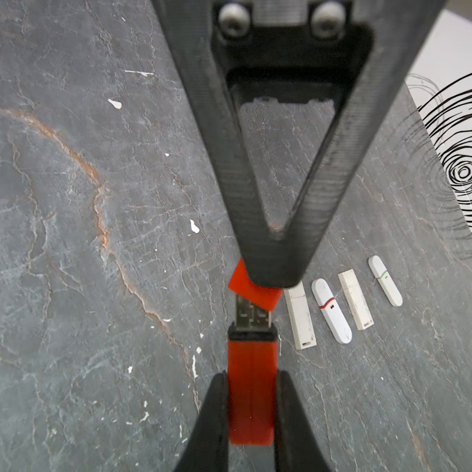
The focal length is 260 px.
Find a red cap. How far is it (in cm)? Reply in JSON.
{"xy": [254, 292], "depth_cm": 8.5}
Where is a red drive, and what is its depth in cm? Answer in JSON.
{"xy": [251, 408], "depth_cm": 7.4}
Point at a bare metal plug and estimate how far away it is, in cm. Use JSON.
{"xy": [252, 317], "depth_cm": 8.9}
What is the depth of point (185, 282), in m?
0.200
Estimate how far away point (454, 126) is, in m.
0.530
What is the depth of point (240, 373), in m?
0.088
